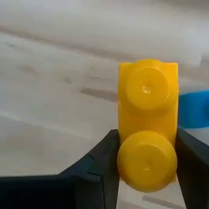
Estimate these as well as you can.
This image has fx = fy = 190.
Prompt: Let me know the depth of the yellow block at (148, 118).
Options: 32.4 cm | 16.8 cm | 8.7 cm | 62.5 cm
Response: 8.7 cm

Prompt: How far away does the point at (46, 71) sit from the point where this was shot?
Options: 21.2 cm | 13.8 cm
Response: 21.2 cm

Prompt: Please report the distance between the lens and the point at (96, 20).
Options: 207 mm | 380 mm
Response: 207 mm

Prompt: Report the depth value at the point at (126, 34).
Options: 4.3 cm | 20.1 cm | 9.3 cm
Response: 20.1 cm

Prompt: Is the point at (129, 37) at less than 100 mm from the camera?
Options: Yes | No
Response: No

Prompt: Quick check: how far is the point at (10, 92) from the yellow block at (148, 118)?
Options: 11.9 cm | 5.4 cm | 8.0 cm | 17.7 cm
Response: 17.7 cm

